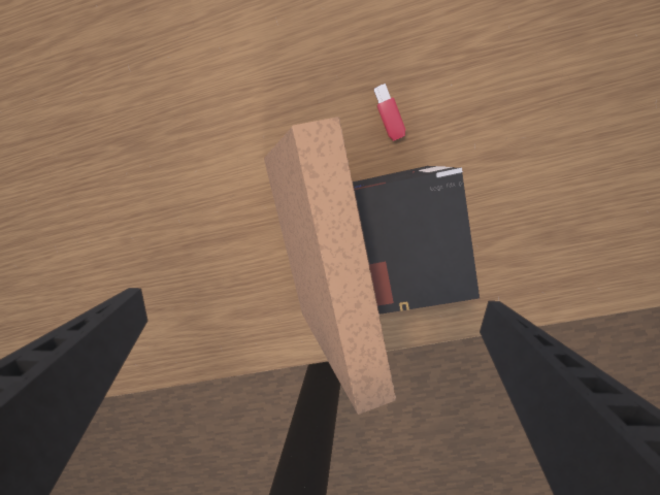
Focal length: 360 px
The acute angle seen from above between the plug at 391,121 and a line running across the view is 67 deg.
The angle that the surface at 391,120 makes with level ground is 2 deg.
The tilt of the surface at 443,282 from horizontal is 0 deg.
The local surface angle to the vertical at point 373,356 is 69 deg.
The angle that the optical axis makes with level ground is 76 deg.
